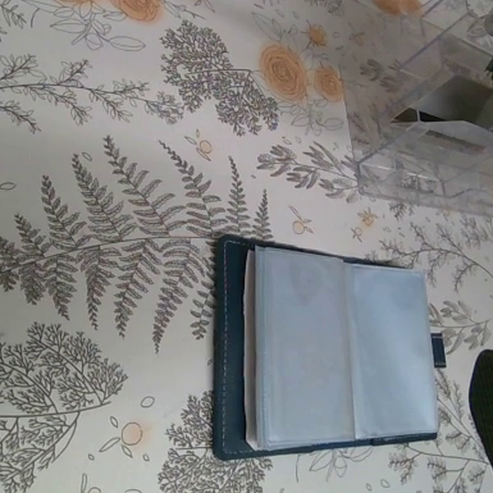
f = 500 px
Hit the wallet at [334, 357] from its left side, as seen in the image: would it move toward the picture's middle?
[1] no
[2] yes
[1] no
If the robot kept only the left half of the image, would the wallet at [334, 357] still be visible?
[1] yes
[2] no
[2] no
